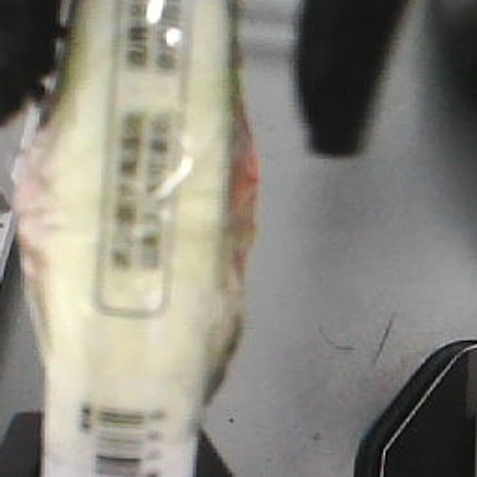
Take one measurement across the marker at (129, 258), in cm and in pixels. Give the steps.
Physical size ≈ 1.9 cm
Edges: (21, 258), (244, 258)
Apparent size = 244 − 21 = 223 px
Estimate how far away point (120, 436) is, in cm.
7.7
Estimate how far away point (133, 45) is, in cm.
6.9
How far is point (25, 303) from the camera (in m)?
1.11
